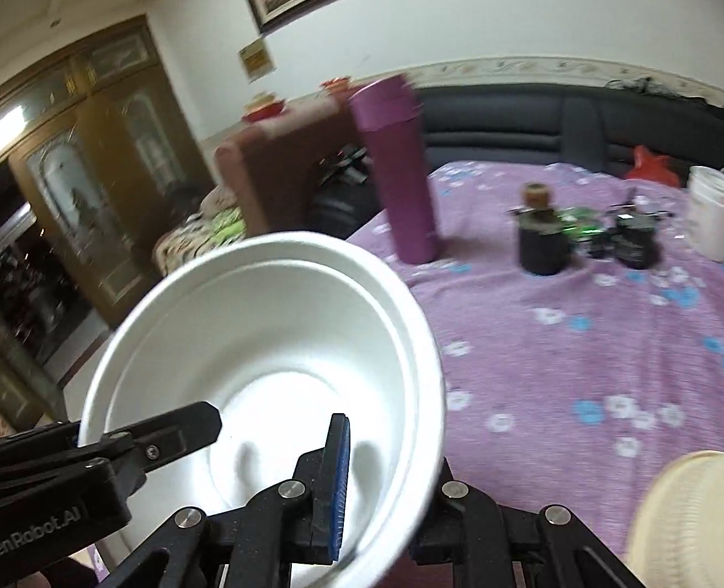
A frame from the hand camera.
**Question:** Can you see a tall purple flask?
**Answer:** yes

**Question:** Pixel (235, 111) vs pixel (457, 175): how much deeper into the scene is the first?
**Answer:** 1.76 m

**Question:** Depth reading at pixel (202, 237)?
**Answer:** 1.93 m

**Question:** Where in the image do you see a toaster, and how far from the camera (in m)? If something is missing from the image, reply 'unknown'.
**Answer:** unknown

